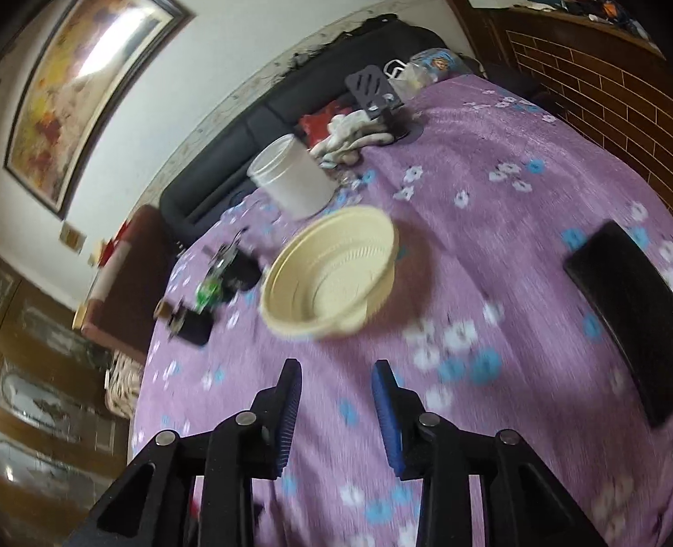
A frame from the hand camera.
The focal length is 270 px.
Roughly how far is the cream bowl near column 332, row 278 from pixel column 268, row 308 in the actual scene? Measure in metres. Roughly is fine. around 0.07 metres
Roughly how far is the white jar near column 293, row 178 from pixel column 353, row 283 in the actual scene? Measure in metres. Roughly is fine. around 0.18 metres
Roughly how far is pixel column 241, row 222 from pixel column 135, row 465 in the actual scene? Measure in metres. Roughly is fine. around 0.53 metres
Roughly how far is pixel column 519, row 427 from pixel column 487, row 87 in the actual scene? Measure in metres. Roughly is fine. around 0.47 metres
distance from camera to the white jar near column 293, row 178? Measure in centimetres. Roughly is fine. around 35 centimetres
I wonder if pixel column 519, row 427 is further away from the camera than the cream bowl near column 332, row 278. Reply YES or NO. NO
